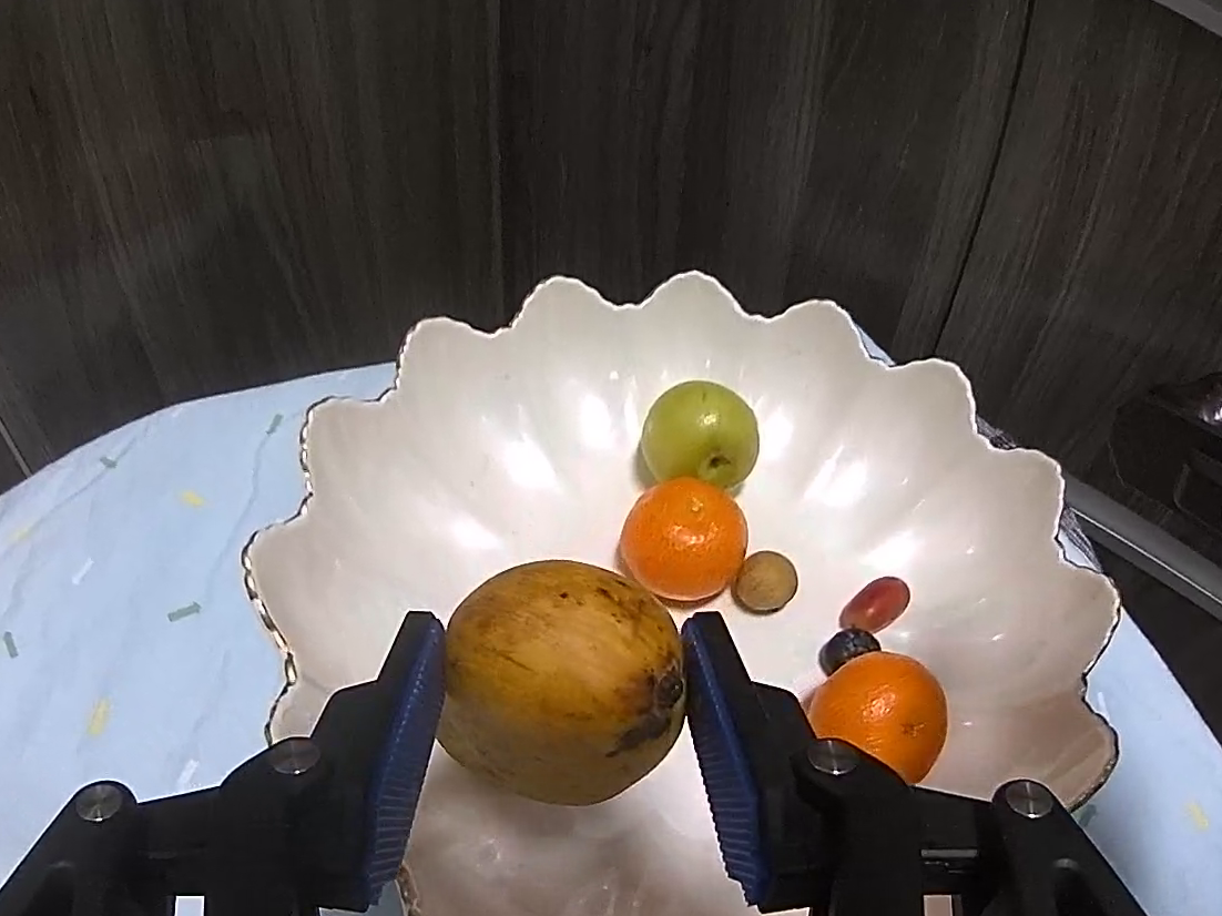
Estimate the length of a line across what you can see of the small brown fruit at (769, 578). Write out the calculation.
True size ~ 2.5 cm
Opposite edges: (746, 613), (784, 556)
Size in the image = sqrt((784 - 746)**2 + (613 - 556)**2) = 69 px
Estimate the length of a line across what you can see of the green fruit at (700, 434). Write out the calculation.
True size ~ 4.7 cm
Opposite edges: (643, 427), (758, 442)
Size in the image = sqrt((758 - 643)**2 + (442 - 427)**2) = 116 px
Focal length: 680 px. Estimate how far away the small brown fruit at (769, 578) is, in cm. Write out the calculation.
Distance = focal length * true size / size in the image = 680 * 2.5 / 69 = 24.6 cm
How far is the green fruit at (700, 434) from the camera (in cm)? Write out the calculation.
Distance = focal length * true size / size in the image = 680 * 4.7 / 116 = 27.6 cm
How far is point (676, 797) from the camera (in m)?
0.192
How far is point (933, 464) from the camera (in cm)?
25.6
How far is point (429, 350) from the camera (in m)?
0.263
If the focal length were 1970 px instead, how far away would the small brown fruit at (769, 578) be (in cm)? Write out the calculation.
Distance = focal length * true size / size in the image = 1970 * 2.5 / 69 = 71.4 cm
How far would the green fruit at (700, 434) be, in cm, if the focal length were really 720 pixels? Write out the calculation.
Distance = focal length * true size / size in the image = 720 * 4.7 / 116 = 29.2 cm
